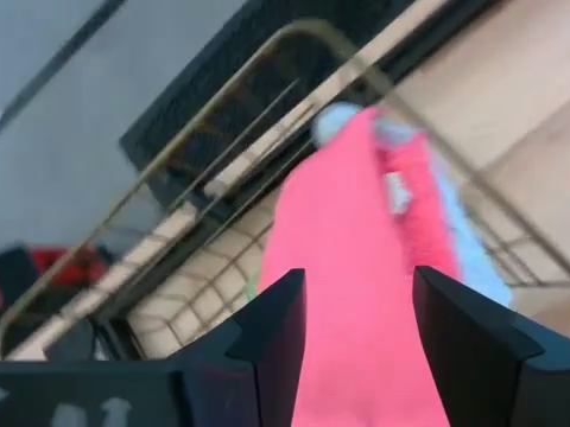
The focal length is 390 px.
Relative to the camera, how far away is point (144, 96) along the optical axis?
5.256 feet

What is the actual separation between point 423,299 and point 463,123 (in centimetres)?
24.0

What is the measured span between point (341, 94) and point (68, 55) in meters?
1.881

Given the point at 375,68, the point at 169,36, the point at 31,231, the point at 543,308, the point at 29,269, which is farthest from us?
the point at 31,231

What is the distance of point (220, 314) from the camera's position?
34.6 centimetres

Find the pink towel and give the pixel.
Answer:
(347,273)

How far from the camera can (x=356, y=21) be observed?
330 mm

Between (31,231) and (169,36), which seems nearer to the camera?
(169,36)

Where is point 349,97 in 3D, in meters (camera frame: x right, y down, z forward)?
(0.054, -0.095, 0.314)

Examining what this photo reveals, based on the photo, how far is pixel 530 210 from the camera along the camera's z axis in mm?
263

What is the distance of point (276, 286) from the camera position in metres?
0.092

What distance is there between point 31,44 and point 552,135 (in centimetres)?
222.6

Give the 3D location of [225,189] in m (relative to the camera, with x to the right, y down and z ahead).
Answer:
(-0.052, -0.021, 0.348)

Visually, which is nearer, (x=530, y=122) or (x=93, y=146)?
(x=530, y=122)

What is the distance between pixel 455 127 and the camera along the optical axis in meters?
0.290

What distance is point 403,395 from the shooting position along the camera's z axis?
0.600 feet

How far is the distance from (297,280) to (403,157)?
13.0cm

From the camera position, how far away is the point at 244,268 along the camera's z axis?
343 mm
